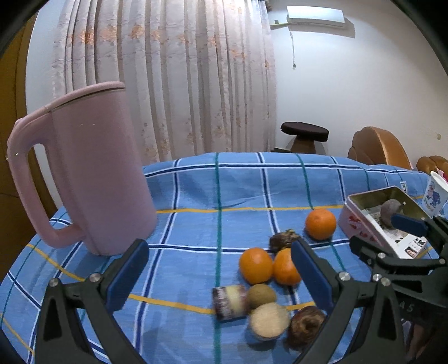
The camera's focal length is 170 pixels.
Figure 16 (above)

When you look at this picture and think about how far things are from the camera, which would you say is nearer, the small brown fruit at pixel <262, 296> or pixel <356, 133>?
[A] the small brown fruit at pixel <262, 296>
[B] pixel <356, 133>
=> A
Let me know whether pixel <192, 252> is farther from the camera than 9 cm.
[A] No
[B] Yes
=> B
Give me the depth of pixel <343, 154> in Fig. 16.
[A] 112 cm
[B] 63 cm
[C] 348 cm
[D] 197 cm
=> D
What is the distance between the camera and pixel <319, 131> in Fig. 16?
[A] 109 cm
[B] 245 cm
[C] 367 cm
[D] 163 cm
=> D
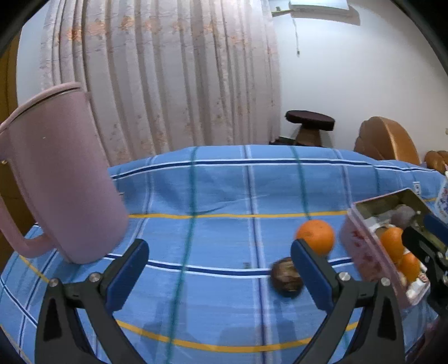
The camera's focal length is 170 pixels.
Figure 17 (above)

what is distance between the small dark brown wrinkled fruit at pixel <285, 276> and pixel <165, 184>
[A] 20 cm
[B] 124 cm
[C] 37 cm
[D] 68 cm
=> A
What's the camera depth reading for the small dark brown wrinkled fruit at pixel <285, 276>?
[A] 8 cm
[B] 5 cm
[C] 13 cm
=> C
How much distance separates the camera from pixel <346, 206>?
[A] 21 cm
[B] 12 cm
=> A
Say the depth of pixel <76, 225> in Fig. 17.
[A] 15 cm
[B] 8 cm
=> A
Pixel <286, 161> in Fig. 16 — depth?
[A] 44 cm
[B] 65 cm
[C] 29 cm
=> C
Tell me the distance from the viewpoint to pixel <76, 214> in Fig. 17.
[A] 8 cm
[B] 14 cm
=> B
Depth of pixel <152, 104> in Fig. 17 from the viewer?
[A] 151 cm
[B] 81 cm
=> B
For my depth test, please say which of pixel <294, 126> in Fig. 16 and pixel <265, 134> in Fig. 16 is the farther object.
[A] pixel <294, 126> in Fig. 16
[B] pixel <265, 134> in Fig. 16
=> B
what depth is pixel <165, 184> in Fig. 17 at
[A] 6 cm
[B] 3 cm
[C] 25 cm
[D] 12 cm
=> C
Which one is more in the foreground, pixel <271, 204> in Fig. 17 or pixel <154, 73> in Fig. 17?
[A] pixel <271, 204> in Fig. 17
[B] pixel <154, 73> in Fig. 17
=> A
